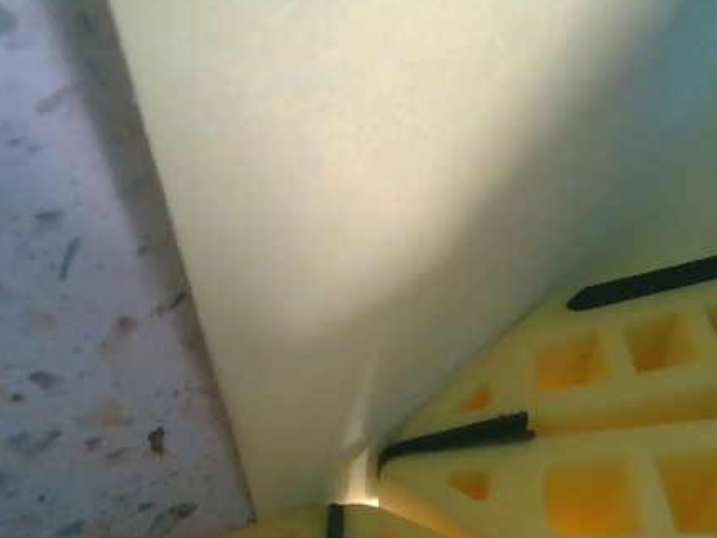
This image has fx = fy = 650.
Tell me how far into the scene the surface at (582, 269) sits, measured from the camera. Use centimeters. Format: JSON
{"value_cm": 10.8}
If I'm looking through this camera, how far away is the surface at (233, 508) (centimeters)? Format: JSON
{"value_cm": 7.8}
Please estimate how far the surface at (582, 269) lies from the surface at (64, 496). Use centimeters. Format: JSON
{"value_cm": 8.4}
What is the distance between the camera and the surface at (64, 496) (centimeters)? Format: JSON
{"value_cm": 6.1}
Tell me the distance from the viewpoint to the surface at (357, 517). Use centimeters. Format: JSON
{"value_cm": 8.2}
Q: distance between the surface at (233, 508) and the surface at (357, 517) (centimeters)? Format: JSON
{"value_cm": 1.6}
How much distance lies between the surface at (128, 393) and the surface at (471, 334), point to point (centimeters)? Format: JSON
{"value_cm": 5.1}
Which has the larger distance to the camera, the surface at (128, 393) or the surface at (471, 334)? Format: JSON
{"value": "surface at (471, 334)"}
